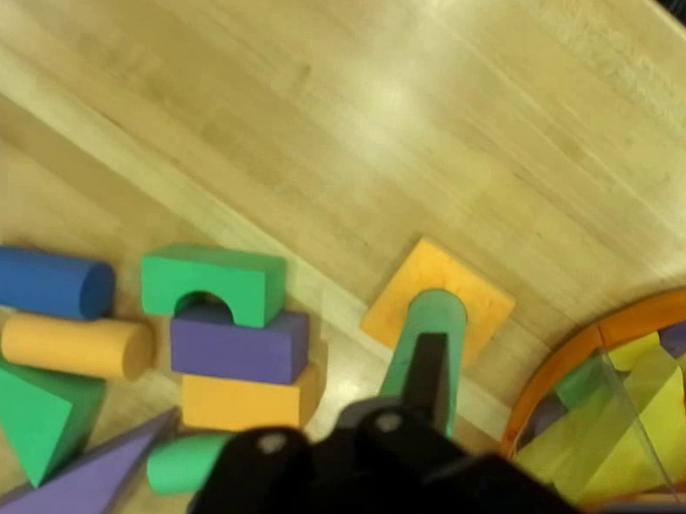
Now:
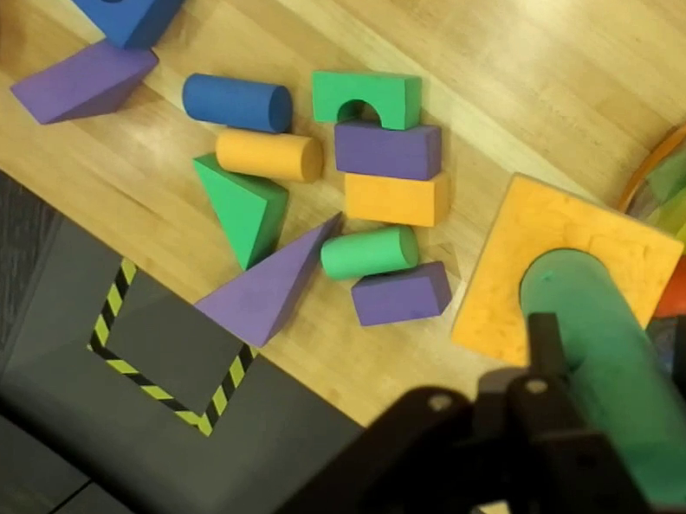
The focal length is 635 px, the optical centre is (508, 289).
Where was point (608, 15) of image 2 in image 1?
[507, 207]
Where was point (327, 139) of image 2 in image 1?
[161, 327]
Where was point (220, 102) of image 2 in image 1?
[10, 281]
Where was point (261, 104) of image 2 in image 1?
[69, 286]
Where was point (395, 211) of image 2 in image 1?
[247, 419]
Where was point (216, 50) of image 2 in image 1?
[10, 211]
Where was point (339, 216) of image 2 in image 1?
[173, 412]
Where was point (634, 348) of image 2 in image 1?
moved
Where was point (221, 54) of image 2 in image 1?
[17, 215]
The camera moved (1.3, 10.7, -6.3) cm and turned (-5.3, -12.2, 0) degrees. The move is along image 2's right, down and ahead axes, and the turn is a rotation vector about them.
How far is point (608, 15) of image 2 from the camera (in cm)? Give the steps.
Same point in image 1: (507, 207)
Lens distortion: small
Without the rotation = (507, 207) rotated by (5.3, 12.2, 0) degrees = (645, 144)
Disparity in y = 144 - 15 = 129 px
Pixels from centre = 144 - 289 = -145 px
Depth = (focal length * move down - pixels from centre * move ahead) / disparity = (635 * 10.7 - (-145) * (-6.3)) / 129 = (6794.5 - 913.5) / 129 = 5881 / 129 = 45.6 cm
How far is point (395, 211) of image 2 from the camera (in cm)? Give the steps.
Same point in image 1: (247, 419)
Lens distortion: small
Without the rotation = (247, 419) rotated by (5.3, 12.2, 0) degrees = (397, 353)
Disparity in y = 353 - 211 = 142 px
Pixels from centre = 353 - 289 = 64 px
Depth = (focal length * move down - pixels from centre * move ahead) / disparity = (635 * 10.7 - 64 * (-6.3)) / 142 = (6794.5 - (-403.2)) / 142 = 7197.7 / 142 = 50.7 cm
